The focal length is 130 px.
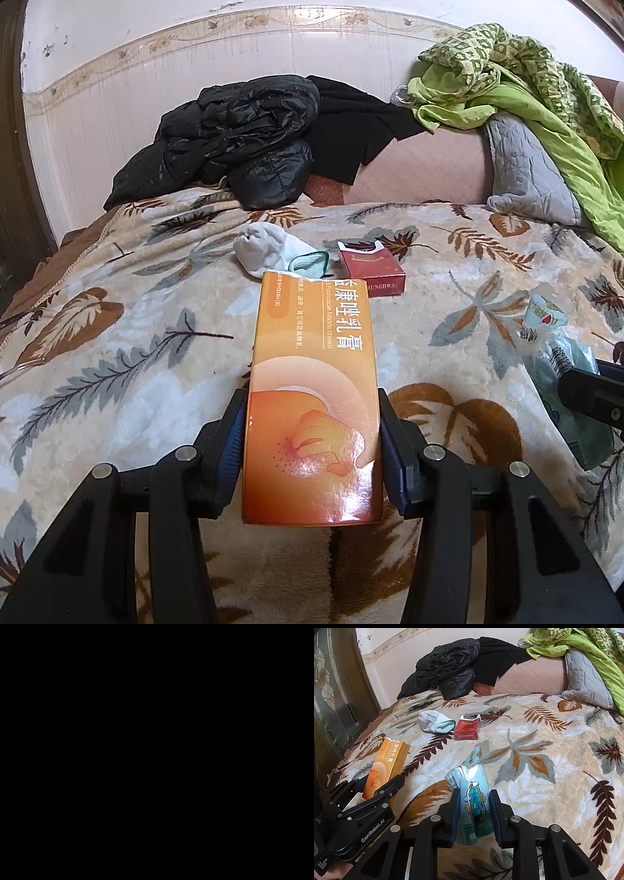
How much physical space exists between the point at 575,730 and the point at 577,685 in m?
0.299

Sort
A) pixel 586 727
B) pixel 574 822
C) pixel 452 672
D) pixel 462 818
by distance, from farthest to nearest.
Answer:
1. pixel 452 672
2. pixel 586 727
3. pixel 574 822
4. pixel 462 818

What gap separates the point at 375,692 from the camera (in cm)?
87.4

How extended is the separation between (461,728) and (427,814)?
0.209m

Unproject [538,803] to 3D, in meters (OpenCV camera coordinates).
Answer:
(0.099, 0.071, 0.163)

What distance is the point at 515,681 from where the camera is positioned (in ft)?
1.738

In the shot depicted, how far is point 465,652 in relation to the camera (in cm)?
49.0

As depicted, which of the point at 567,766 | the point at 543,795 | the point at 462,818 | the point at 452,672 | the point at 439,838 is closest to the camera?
the point at 439,838

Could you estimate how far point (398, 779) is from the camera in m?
0.162

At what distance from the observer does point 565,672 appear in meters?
0.438

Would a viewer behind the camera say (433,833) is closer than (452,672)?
Yes

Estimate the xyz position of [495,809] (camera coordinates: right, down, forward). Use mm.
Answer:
(18, 39, 88)

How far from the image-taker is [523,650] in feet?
1.596

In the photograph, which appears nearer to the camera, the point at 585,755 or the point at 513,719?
the point at 585,755

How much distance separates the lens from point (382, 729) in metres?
0.469

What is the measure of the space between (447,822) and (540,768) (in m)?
0.200

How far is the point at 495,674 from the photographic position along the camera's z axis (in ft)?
1.751

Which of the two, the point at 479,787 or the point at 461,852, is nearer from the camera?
the point at 479,787

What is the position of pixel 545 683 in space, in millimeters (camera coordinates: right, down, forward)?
(359, -340, 498)

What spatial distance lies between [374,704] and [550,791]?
1.287 metres

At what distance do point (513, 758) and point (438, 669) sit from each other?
22.40 inches

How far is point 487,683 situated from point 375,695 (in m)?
0.972

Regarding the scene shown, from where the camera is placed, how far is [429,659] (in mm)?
573
